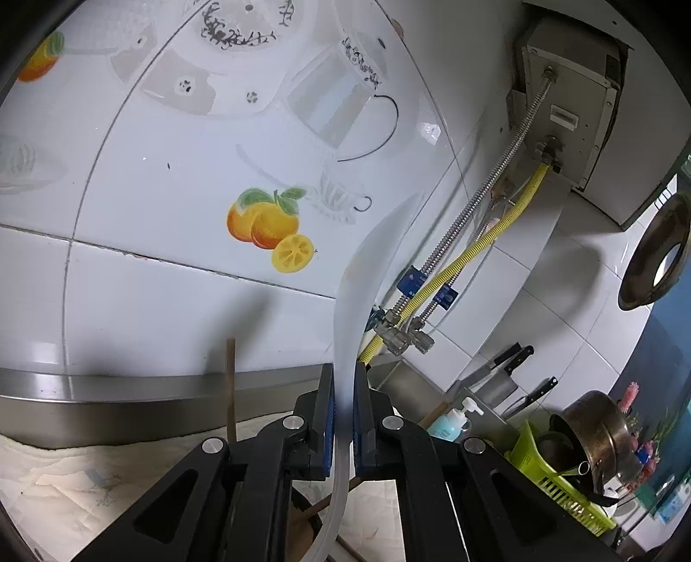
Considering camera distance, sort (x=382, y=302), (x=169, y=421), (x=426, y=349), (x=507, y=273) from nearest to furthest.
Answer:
(x=169, y=421)
(x=382, y=302)
(x=426, y=349)
(x=507, y=273)

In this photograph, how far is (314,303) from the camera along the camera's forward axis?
0.962 ft

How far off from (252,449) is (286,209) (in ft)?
0.56

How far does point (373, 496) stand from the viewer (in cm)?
32.7

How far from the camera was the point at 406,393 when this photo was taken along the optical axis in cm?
61.9

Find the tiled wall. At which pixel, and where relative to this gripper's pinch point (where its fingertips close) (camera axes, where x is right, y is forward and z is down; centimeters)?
[173,208], offset (-10.4, -0.2, -9.0)

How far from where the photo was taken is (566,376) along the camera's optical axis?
1.923ft

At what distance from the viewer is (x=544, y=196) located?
1.612 ft

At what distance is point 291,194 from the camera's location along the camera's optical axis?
0.19 meters

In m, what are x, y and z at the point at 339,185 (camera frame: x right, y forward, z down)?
(-0.005, 0.213, -0.098)

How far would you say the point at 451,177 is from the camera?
334 millimetres

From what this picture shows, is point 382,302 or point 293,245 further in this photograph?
point 382,302

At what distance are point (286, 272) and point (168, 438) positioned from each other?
208mm

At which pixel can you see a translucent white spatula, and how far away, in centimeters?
(359, 294), 10.5 centimeters

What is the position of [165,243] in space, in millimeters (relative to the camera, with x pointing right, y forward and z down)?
(-115, 138, -36)

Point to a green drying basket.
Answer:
(557, 489)

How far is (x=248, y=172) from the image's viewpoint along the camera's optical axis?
0.494 ft

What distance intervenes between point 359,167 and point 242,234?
0.12 metres

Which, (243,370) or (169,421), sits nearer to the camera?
(169,421)

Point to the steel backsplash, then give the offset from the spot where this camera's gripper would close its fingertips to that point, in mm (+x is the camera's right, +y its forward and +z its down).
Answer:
(130,389), offset (-173, 21, 37)

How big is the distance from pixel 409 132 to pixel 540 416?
863 millimetres

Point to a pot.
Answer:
[600, 432]
